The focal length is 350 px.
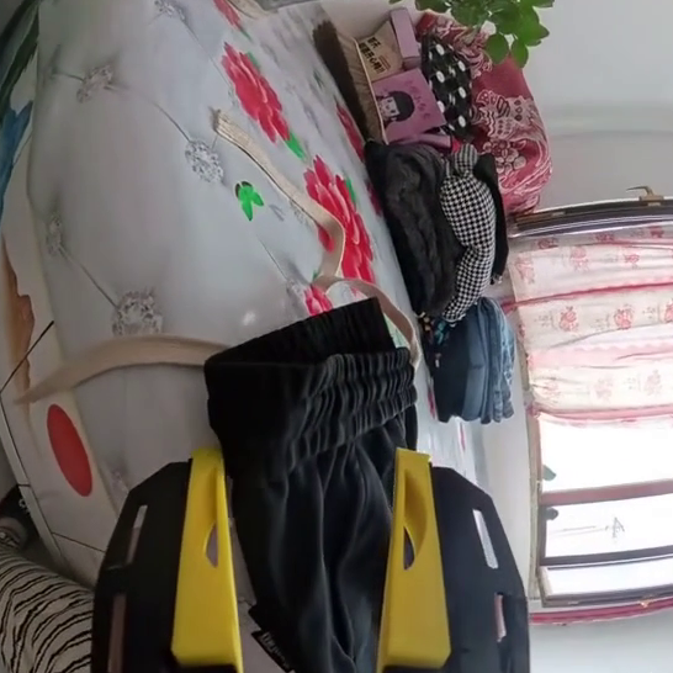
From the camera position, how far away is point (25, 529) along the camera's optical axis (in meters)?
0.451

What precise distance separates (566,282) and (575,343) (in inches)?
13.79

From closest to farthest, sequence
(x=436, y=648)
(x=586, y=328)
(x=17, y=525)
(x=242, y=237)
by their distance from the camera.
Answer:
(x=436, y=648) < (x=242, y=237) < (x=17, y=525) < (x=586, y=328)

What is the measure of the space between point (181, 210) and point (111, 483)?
0.609ft

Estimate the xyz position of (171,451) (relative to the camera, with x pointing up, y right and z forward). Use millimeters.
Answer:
(-59, -92, 171)

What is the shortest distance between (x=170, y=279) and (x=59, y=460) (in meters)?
0.247

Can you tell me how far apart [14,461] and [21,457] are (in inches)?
2.26

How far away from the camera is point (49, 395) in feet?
0.800

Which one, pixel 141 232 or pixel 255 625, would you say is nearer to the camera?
pixel 255 625

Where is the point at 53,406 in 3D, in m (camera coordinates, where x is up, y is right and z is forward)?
(-0.043, -0.254, 0.247)

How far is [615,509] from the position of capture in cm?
183.9

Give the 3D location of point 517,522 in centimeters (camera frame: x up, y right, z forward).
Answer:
(-118.7, 128.9, 197.2)

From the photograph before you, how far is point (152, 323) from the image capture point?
172 millimetres

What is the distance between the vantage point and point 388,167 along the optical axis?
2.263 feet

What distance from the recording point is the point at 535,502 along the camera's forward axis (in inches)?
75.45

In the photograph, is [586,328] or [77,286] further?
[586,328]

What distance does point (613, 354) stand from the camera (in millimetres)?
1665

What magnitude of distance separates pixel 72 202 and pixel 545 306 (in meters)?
2.078

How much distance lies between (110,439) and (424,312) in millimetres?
738

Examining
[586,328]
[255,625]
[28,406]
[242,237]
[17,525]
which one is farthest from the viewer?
[586,328]

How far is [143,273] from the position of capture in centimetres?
17.5

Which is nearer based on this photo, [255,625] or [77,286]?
[255,625]

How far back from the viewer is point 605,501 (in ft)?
6.170
